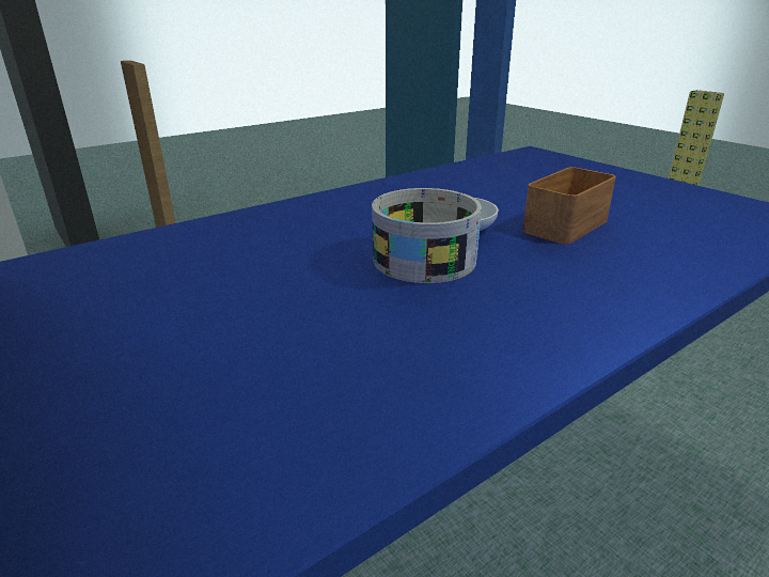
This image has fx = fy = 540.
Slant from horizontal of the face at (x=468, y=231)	90°
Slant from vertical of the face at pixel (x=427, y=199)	0°
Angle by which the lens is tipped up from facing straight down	62°
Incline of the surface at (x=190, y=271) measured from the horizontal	0°
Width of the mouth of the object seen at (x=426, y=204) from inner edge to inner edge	116mm
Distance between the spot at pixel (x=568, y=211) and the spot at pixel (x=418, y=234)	223mm
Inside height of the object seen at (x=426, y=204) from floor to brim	67mm
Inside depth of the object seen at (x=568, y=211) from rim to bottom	62mm
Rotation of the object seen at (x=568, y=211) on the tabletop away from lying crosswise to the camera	46°
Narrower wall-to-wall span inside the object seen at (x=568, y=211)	65mm
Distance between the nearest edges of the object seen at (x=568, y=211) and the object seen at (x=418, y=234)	102mm
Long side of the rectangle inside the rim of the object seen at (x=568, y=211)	120mm
